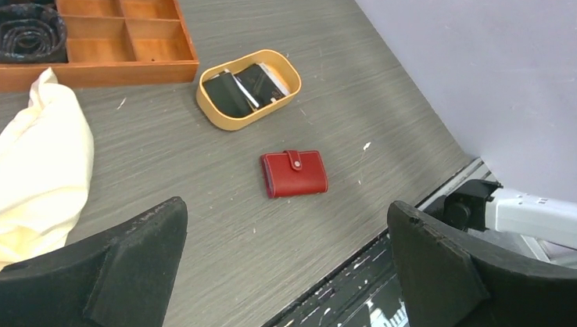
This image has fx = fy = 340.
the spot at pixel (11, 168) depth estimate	330 millimeters
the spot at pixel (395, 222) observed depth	137 millimeters
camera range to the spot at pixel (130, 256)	97 millimeters
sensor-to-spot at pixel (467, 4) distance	726 millimeters
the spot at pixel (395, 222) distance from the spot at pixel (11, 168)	371 millimeters
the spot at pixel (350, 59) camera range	780 millimeters
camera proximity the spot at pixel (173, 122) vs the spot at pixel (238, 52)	the spot at pixel (173, 122)
